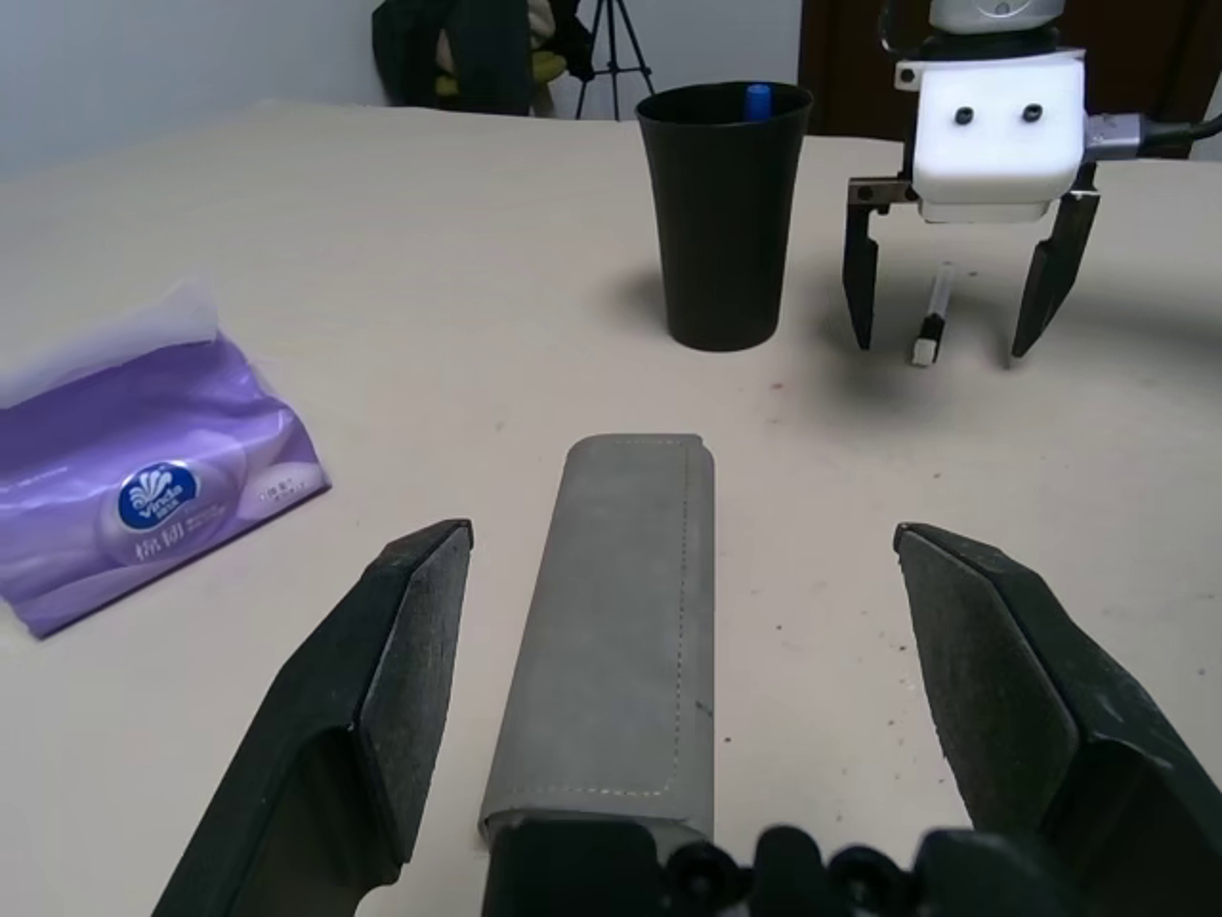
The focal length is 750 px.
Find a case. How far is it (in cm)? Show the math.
Location: (615, 612)
Endpoints: (523, 634), (712, 636)
Size in pixels = √((712 - 523)² + (636 - 634)²) = 189 px
Real size ≈ 5.6 cm
Depth = focal length × real size / size in pixels = 750 × 5.6 / 189 = 22.2 cm
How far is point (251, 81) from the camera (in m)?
1.45
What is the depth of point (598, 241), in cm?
52.1
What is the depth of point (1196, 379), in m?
0.33
